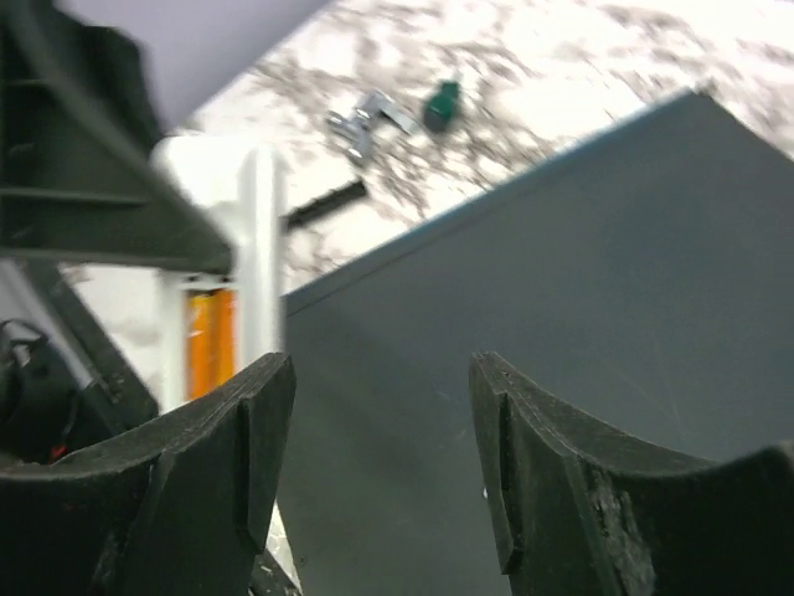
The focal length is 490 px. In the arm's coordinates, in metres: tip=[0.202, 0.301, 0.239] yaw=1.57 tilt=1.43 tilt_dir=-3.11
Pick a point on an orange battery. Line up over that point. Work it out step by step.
Orange battery: pixel (225, 298)
Spot straight below the gripper: (456, 483)
Offset right in the image ≈ -0.065 m
Offset up in the image ≈ 0.038 m
Image right, in the arm's axes = (cos(yaw), sin(yaw)) = (cos(1.57), sin(1.57)) = (0.001, 1.000)
Image up, in the arm's axes = (-sin(yaw), cos(yaw)) = (-1.000, 0.001)
Move = offset right * image right + offset up * image up = -0.065 * (0.001, 1.000) + 0.038 * (-1.000, 0.001) = (-0.038, -0.065) m
Target = tip + move = (0.202, 0.301) + (-0.038, -0.065) = (0.164, 0.236) m
Length of the move = sqrt((-0.038)^2 + (-0.065)^2) = 0.075 m
Already lined up (within 0.02 m)? 0.075 >= 0.02, so no
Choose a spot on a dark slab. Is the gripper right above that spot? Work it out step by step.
Dark slab: pixel (624, 272)
Spot straight below the gripper: (456, 483)
Offset right in the image ≈ 0.129 m
Offset up in the image ≈ 0.135 m
Image right, in the arm's axes = (cos(yaw), sin(yaw)) = (cos(1.57), sin(1.57)) = (0.001, 1.000)
Image up, in the arm's axes = (-sin(yaw), cos(yaw)) = (-1.000, 0.001)
Move = offset right * image right + offset up * image up = 0.129 * (0.001, 1.000) + 0.135 * (-1.000, 0.001) = (-0.135, 0.129) m
Target = tip + move = (0.202, 0.301) + (-0.135, 0.129) = (0.067, 0.430) m
Length of the move = sqrt((-0.135)^2 + 0.129^2) = 0.187 m
Lined up (within 0.02 m)? 0.187 >= 0.02, so no
